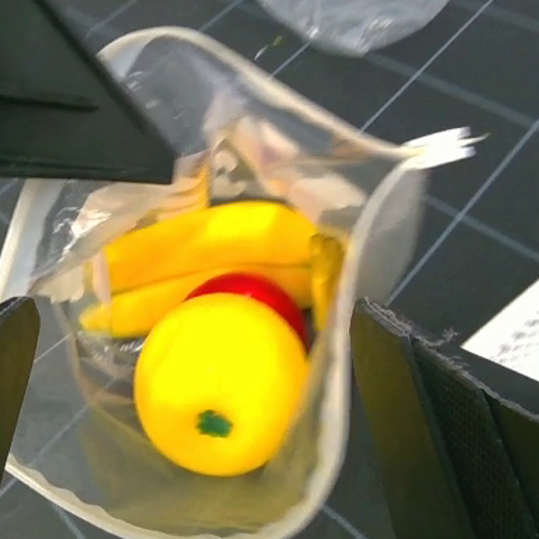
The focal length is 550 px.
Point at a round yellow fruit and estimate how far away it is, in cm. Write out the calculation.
Pixel: (220, 386)
Edge pixels: (172, 460), (266, 305)
Size in pixels = √((266 − 172)² + (460 − 305)²) = 181 px
Real size ≈ 8.2 cm
Depth = focal length × real size ÷ size in pixels = 550 × 8.2 ÷ 181 = 24.9 cm
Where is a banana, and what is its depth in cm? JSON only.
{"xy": [199, 245], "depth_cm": 33.7}
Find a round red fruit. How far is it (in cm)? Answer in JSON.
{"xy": [244, 292], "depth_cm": 29.2}
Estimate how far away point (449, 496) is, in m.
0.093
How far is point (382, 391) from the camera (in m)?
0.127
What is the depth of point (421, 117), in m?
0.443
